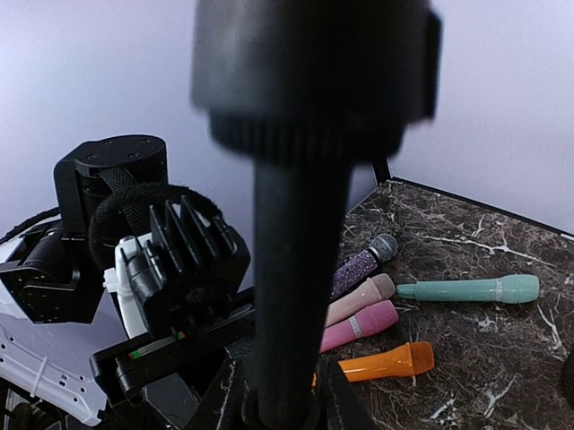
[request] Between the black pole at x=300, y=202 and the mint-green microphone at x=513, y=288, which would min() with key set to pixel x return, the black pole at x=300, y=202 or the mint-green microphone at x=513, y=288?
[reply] the black pole
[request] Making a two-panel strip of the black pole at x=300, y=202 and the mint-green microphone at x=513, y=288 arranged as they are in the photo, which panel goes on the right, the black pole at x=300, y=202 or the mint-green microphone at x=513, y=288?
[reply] the mint-green microphone
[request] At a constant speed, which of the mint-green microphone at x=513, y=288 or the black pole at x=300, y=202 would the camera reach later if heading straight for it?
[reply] the mint-green microphone
